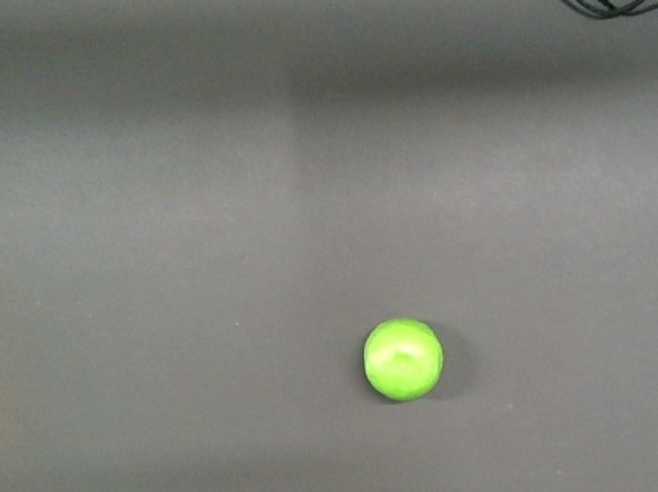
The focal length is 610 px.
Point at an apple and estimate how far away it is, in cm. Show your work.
Pixel: (404, 356)
Edge pixels: (404, 317), (404, 400)
Size in the image = 400 − 317 = 83 px
Real size ≈ 7.7 cm
Distance = focal length × real size ÷ size in the image = 610 × 7.7 ÷ 83 = 56.6 cm
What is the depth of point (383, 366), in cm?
55.1
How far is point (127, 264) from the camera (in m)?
0.62
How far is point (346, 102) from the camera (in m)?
0.59
